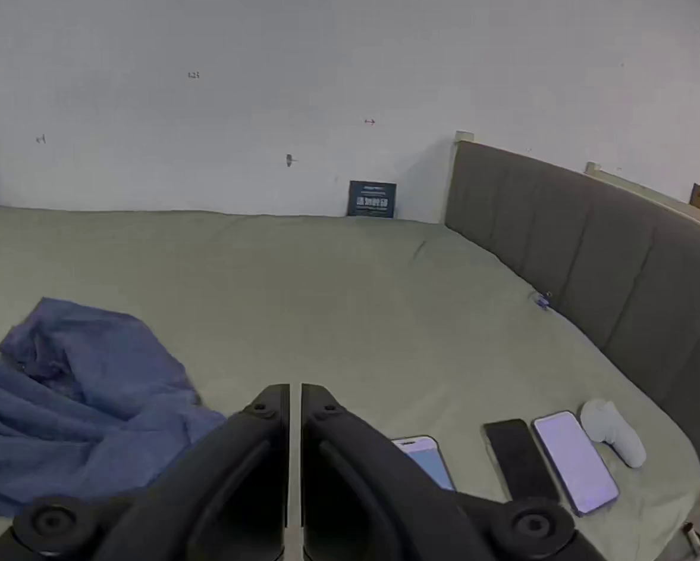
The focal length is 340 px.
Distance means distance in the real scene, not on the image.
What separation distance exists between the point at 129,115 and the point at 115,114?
0.059m

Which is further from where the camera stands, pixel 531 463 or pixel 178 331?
pixel 178 331

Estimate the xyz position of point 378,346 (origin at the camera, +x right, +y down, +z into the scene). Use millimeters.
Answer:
(48, 107, 548)

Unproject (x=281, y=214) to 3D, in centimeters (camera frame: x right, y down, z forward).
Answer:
(-24.1, -23.4, 116.4)

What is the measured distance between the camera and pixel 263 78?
3.070 feet

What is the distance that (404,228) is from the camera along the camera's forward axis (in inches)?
42.80

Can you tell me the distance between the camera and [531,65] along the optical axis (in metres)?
1.085

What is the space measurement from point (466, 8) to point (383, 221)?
884 mm

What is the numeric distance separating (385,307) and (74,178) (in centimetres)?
116.9

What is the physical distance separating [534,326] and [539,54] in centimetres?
119.0

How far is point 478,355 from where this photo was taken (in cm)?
54.0

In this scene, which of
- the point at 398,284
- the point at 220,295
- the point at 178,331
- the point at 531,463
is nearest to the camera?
the point at 531,463

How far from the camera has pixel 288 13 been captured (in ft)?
2.779

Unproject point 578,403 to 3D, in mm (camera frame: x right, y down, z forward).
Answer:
(361, 198, 439)

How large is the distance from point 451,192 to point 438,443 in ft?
3.088

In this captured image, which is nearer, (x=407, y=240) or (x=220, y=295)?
(x=220, y=295)

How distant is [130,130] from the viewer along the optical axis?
896 millimetres

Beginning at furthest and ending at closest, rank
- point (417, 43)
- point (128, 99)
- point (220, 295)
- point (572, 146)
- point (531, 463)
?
point (572, 146) > point (417, 43) > point (128, 99) > point (220, 295) > point (531, 463)

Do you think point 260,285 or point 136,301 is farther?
point 260,285

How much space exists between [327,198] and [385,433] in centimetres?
92.1

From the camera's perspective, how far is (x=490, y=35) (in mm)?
1005

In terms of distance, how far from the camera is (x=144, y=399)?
0.327 metres

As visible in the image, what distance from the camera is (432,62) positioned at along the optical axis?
3.360 feet
